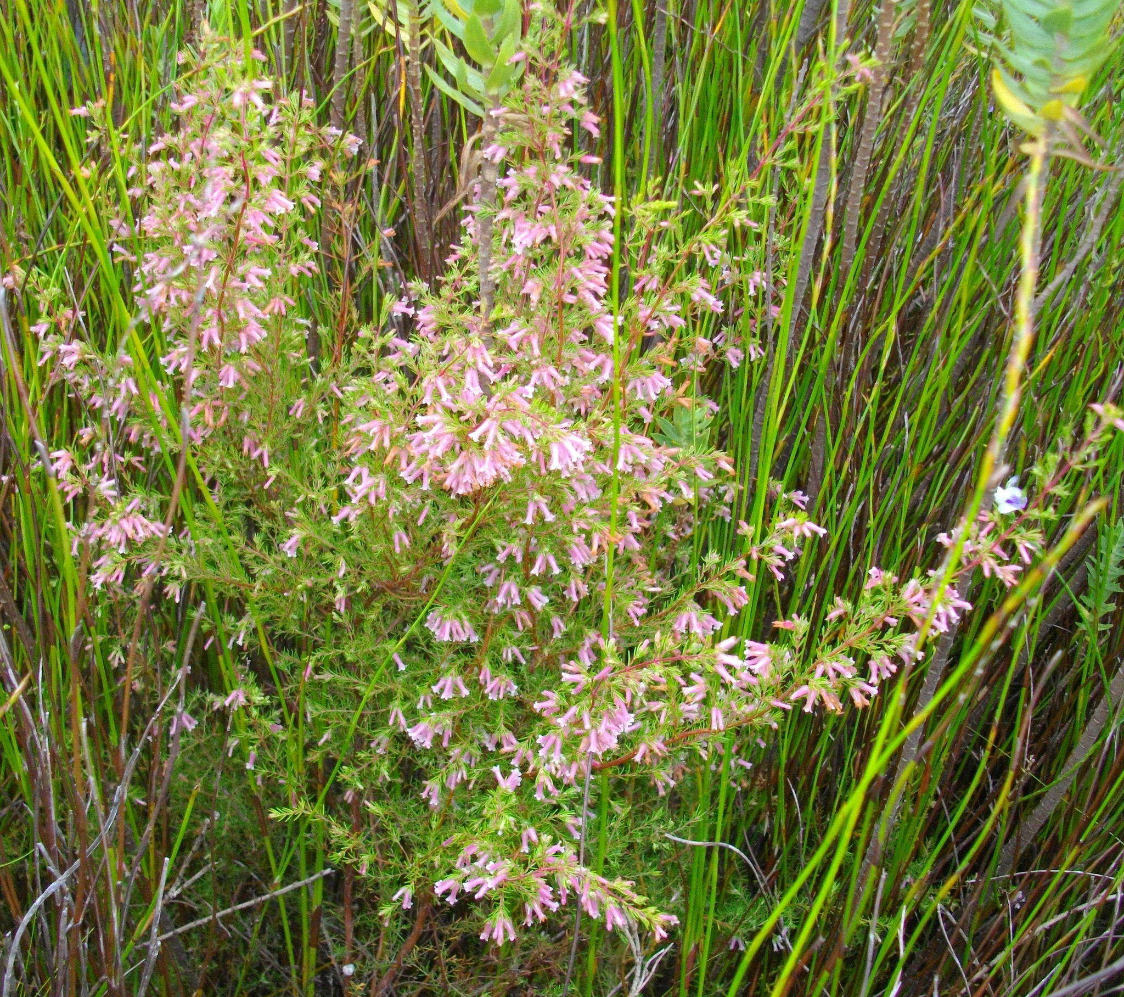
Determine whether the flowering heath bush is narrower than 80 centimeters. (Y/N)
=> Y
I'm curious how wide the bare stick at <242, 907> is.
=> 0.3 centimeters
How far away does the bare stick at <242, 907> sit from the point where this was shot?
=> 76.4 centimeters
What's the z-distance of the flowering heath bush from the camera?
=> 66.6 centimeters
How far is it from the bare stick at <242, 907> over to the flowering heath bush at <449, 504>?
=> 24.6 centimeters
